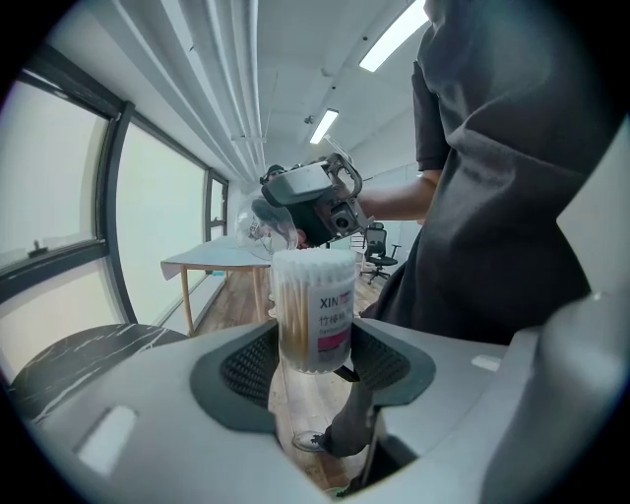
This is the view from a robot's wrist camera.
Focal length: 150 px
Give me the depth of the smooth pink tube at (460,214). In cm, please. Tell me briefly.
This photo doesn't show any smooth pink tube.
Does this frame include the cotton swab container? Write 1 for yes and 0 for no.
1
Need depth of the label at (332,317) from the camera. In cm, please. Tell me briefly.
Looks like 7.6 cm.
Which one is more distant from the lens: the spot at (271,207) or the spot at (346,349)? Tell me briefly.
The spot at (271,207), I'd say.
